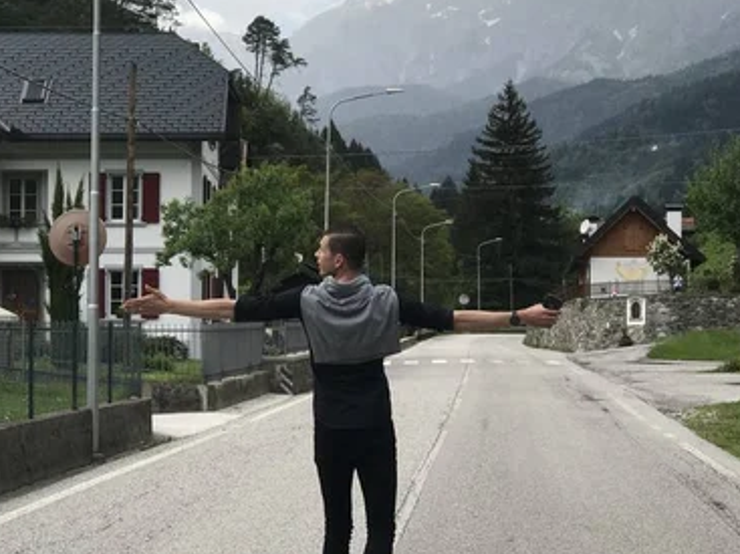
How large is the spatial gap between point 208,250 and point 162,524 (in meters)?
30.0

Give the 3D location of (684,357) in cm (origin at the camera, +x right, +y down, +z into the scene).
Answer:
(1164, 299, 5307)

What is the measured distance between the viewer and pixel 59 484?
13910 millimetres

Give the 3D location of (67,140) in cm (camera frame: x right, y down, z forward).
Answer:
(-996, -451, 4699)

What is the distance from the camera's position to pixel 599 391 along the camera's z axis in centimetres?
3157

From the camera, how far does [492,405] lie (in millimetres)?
25704

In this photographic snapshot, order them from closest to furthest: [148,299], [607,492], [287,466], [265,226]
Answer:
1. [148,299]
2. [607,492]
3. [287,466]
4. [265,226]

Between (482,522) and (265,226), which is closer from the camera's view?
(482,522)

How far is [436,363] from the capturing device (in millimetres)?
48623

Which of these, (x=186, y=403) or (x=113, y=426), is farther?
(x=186, y=403)

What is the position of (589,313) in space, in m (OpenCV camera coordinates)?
(11.12, 1.84, 72.53)

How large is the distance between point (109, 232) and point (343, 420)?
39.7 meters

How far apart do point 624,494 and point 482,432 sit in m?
7.15

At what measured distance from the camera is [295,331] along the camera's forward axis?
141ft

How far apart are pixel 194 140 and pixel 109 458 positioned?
101 ft

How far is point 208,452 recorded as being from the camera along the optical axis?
682 inches

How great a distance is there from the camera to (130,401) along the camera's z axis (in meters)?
18.9

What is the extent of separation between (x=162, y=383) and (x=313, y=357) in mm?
20230

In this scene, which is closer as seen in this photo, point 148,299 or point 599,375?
point 148,299

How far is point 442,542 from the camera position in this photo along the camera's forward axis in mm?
9603

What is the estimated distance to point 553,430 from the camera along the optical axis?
20229 millimetres

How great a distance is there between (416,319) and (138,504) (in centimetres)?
632

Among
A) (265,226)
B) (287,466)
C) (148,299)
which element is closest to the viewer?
(148,299)
